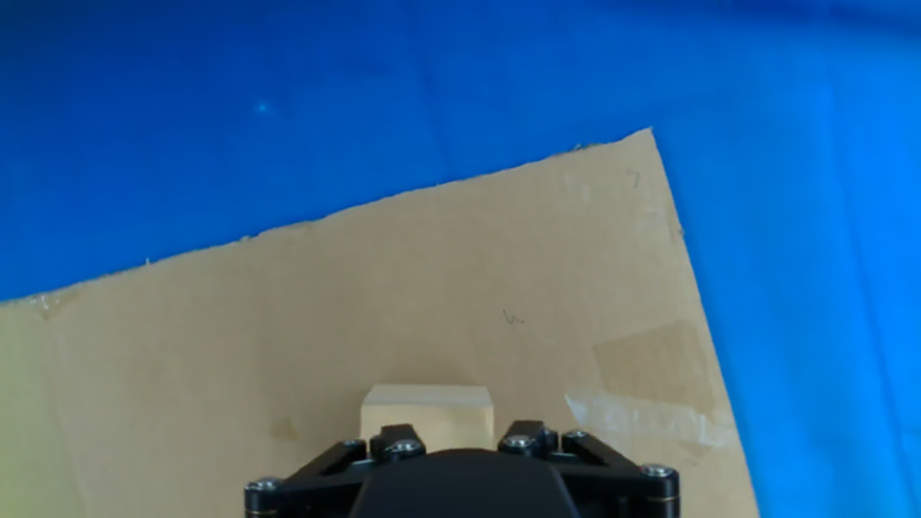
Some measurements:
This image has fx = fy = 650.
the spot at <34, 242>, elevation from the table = 0 inches
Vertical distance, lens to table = 14 inches
